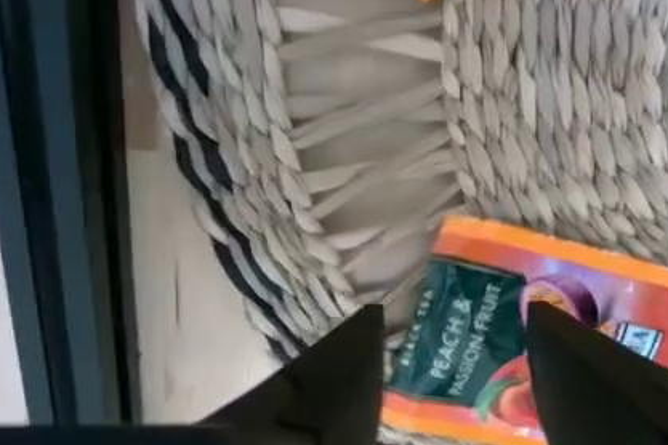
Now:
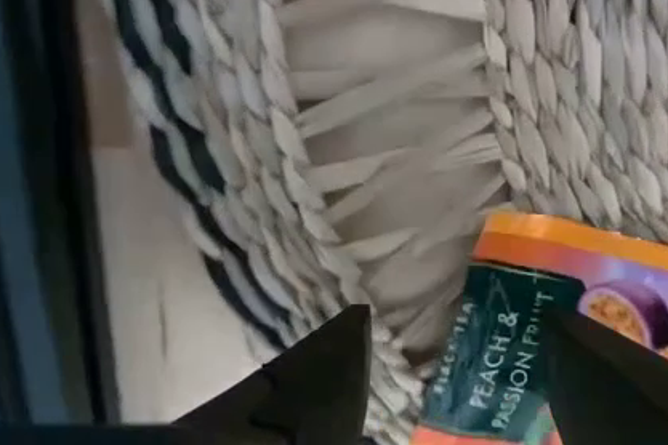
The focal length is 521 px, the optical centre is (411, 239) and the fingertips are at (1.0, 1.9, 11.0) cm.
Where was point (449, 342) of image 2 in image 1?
[413, 323]
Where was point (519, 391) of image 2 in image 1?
[471, 365]
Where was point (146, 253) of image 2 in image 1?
[165, 235]
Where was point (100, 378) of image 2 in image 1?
[125, 345]
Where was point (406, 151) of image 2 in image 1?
[378, 162]
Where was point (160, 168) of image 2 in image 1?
[181, 168]
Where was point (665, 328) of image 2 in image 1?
[592, 315]
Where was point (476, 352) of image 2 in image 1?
[436, 333]
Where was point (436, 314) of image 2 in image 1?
[400, 296]
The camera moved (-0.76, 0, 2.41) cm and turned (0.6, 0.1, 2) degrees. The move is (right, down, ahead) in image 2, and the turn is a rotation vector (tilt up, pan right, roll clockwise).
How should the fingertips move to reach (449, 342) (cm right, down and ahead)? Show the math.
In image 1: (413, 323)
Lens distortion: small
With the camera's turn undone = (413, 323) rotated by (-0.6, -0.1, -2) degrees = (415, 329)
Shift in x = 415 - 449 = -34 px
Pixels from centre = 415 - 411 = 4 px
Depth = (focal length · move right - pixels from centre · move ahead) / shift = (521 · (-0.76) - 4 · 2.41) / (-34) = (-395.96 - 9.64) / (-34) = -405.6 / (-34) = 11.9 cm
Right of the camera = (x - centre x) · depth / focal length = (449 - 411) · 11.9 / 521 = 0.9 cm
Down from the camera = (y - centre y) · depth / focal length = (342 - 239) · 11.9 / 521 = 2.4 cm
From the fingertips = (right, down, depth) - fingertips = (0.9, 2.4, 11.9) - (1.0, 1.9, 11.0) = (-0.1, 0.5, 0.9) cm
Would the fingertips close on that exact spot? maybe
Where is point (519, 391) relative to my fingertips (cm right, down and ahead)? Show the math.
In image 1: (471, 365)
Lens distortion: small
With the camera's turn undone = (471, 365) rotated by (-0.6, -0.1, -2) degrees = (475, 369)
Shift in x = 475 - 519 = -44 px
Pixels from centre = 475 - 411 = 64 px
Depth = (focal length · move right - pixels from centre · move ahead) / shift = (521 · (-0.76) - 64 · 2.41) / (-44) = (-395.96 - 154.24) / (-44) = -550.2 / (-44) = 12.5 cm
Right of the camera = (x - centre x) · depth / focal length = (519 - 411) · 12.5 / 521 = 2.6 cm
Down from the camera = (y - centre y) · depth / focal length = (391 - 239) · 12.5 / 521 = 3.6 cm
From the fingertips = (right, down, depth) - fingertips = (2.6, 3.6, 12.5) - (1.0, 1.9, 11.0) = (1.6, 1.7, 1.5) cm
Would the fingertips close on that exact spot? no
